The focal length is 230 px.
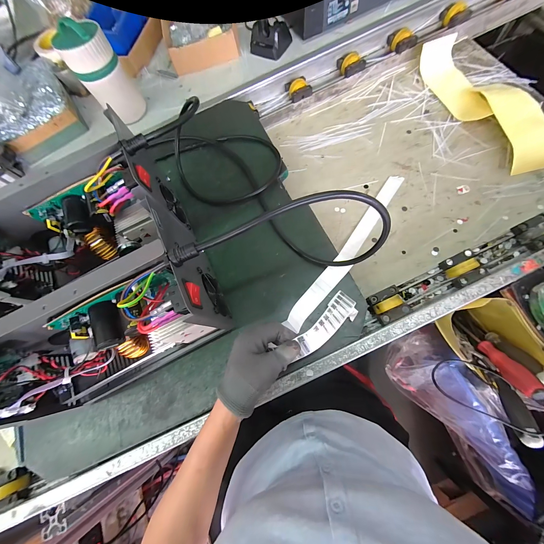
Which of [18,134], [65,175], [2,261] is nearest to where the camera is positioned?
[2,261]

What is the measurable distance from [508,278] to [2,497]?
2.913ft

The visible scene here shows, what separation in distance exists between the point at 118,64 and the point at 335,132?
512 millimetres

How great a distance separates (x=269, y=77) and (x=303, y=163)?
0.25 metres

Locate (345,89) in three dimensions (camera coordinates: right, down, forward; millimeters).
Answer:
(194, -480, 604)

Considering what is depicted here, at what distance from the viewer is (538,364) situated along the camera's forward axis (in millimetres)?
341

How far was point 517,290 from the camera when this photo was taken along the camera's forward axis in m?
0.36

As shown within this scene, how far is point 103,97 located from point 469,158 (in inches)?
33.03

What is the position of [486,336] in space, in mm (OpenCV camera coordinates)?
(401, 121, 429)

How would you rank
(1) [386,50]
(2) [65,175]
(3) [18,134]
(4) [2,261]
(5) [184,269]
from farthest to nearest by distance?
(1) [386,50], (3) [18,134], (2) [65,175], (4) [2,261], (5) [184,269]

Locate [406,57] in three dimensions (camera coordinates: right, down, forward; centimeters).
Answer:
(35.2, -55.9, 59.9)

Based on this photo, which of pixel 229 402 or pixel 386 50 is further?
pixel 386 50

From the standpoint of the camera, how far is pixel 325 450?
0.31 m

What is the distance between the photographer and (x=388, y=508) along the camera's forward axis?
0.662 ft

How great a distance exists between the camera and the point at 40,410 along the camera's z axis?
11.66 inches

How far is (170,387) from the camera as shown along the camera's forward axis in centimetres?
36.5

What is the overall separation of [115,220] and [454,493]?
1348mm

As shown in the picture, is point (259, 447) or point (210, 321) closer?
point (210, 321)

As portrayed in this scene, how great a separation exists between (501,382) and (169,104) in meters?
0.92

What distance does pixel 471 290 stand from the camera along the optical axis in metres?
0.36

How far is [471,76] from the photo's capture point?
0.58 metres

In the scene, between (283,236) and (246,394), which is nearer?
(246,394)

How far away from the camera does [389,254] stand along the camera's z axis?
1.549 feet
